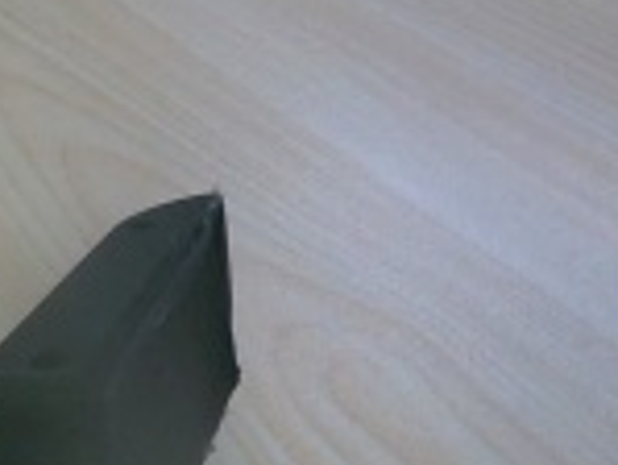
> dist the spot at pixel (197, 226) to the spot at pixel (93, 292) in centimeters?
1.5
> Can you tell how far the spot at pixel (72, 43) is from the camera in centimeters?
24.6
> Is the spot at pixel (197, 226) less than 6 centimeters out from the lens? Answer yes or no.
No
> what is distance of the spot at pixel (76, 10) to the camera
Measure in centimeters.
25.3
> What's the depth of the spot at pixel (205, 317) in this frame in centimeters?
9.4
